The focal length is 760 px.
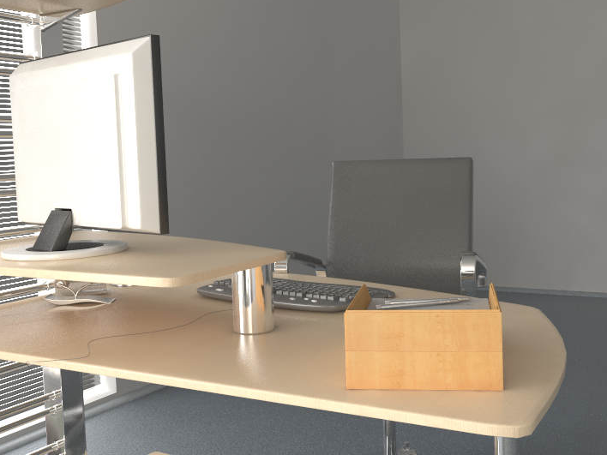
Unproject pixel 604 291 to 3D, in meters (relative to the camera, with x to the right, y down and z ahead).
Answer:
(2.11, 0.45, 5.23)

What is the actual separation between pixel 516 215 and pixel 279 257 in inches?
172

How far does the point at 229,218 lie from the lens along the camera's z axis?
13.4 ft

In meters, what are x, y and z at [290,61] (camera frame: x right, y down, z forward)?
(-0.08, -1.00, 4.55)

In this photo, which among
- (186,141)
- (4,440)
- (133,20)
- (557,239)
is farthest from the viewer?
(557,239)

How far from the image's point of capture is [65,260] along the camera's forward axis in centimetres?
148

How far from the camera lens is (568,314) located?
4.76 m

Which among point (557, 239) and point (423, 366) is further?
point (557, 239)

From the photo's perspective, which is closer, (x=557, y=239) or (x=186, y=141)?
(x=186, y=141)

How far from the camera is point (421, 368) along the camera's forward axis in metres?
1.09

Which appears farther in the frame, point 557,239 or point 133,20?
point 557,239

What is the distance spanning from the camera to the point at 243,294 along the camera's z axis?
148cm

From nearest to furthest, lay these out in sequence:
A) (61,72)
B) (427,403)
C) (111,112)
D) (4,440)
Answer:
(427,403), (111,112), (61,72), (4,440)

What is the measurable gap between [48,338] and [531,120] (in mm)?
4512

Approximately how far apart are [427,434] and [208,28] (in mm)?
2282

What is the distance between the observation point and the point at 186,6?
12.3 feet

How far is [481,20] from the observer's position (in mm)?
5497

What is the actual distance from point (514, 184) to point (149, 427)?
3.40 metres

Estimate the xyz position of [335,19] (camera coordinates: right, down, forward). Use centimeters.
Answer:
(21, -138, 500)

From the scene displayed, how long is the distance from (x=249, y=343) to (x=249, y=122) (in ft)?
9.57

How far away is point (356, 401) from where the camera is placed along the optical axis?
3.49 feet

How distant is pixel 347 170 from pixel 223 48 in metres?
1.70

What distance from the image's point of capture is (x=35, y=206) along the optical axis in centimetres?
169
